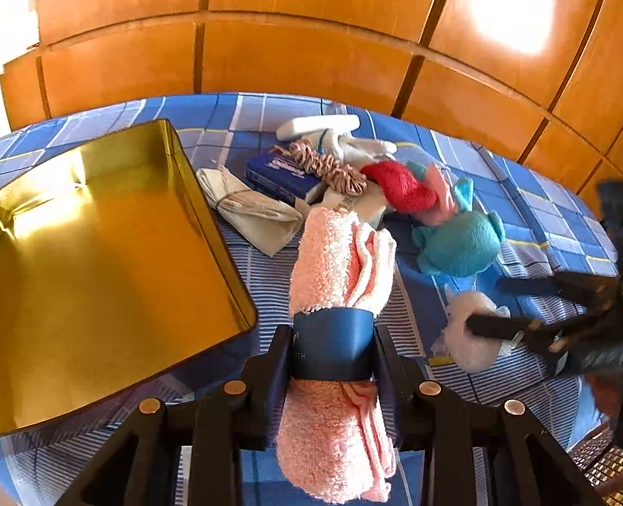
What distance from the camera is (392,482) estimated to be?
13.5cm

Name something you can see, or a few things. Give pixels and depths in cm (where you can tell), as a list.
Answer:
- open gold tin box (95,258): 20.2 cm
- rolled pink towel (340,267): 11.0 cm
- blue plaid bedspread (450,379)

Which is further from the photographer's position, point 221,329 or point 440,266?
point 440,266

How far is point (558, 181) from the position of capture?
60.7 centimetres

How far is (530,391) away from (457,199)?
20.0 centimetres

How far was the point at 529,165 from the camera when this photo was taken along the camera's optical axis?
1.884ft

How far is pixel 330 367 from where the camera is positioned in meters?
0.093

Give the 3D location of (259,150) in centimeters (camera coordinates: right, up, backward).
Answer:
(-6.5, 12.5, -33.3)

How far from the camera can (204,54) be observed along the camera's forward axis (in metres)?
0.377

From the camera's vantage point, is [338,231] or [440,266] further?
[440,266]

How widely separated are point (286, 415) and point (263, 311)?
0.379 feet

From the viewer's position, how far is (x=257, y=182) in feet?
0.914

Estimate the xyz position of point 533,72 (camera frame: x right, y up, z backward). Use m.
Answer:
(0.466, 0.395, -0.384)

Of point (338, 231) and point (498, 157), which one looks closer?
point (338, 231)

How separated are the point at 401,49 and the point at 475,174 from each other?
25.9 centimetres

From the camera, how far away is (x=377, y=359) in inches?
3.74

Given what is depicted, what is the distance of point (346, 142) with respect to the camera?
0.305 metres

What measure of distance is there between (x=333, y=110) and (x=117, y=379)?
0.455 m
